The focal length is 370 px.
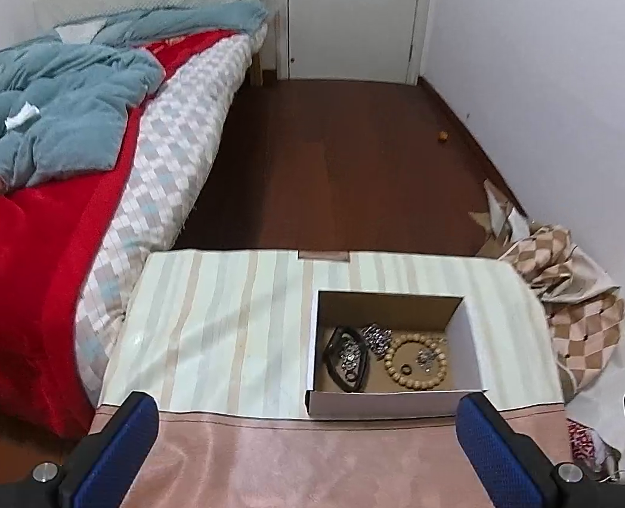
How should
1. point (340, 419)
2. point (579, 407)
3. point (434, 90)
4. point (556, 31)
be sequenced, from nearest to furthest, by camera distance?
point (340, 419) → point (579, 407) → point (556, 31) → point (434, 90)

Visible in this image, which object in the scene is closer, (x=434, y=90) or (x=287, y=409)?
(x=287, y=409)

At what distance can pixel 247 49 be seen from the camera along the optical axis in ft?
4.36

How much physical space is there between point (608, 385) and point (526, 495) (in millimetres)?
905

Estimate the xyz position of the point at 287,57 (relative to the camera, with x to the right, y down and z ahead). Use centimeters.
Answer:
(-14.9, -124.9, 208.1)

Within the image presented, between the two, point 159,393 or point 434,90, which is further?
point 434,90

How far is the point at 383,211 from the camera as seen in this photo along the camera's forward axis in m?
1.29

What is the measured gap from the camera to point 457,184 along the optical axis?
1432 millimetres

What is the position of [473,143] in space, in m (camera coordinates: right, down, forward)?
(0.767, -0.542, 1.584)

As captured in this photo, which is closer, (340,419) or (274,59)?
(340,419)

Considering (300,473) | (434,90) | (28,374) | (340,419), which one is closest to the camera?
(300,473)

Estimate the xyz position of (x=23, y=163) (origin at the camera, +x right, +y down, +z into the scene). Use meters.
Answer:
(-0.587, -0.202, 0.562)

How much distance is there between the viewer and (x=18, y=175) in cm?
56.3

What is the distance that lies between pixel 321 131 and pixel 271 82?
747 mm

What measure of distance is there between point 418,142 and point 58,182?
59.82 inches

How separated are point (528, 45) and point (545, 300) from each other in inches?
37.75

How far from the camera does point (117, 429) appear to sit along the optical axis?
0.08m

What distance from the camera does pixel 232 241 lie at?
1.15 metres

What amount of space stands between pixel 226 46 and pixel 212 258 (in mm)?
1113

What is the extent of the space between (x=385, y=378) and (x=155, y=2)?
87.43 inches

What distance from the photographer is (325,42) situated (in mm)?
2009

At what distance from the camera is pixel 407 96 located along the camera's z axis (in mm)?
2070

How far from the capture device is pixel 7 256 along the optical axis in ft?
1.40
